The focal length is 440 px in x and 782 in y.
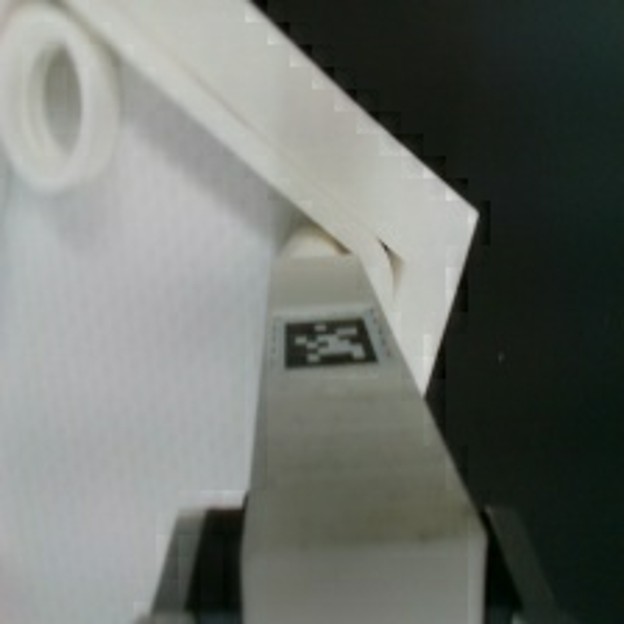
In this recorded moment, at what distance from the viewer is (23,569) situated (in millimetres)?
200

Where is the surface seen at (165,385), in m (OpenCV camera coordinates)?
(-0.066, 0.019, 0.193)

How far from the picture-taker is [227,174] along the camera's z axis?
0.600 ft

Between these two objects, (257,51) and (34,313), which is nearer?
(257,51)

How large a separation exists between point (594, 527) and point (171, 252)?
0.214 metres

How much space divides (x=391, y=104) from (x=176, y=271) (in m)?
0.099

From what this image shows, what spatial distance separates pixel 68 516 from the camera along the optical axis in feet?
0.650

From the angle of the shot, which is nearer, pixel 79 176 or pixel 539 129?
pixel 79 176

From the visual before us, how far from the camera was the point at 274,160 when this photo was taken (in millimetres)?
159

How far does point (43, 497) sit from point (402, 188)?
0.567 feet

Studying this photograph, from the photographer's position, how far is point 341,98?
0.158 metres

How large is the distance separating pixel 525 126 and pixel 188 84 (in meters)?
0.139

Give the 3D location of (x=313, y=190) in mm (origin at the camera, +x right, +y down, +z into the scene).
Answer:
(-1, -24, 162)

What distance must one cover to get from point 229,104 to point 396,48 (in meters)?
0.072

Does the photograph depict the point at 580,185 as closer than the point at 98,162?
No

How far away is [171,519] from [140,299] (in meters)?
0.059

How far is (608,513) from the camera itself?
0.710ft

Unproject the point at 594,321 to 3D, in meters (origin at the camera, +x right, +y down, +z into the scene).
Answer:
(0.128, 0.004, 0.203)

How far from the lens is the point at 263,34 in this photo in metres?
0.153

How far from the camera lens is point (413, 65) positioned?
184mm

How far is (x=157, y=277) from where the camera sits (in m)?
0.187
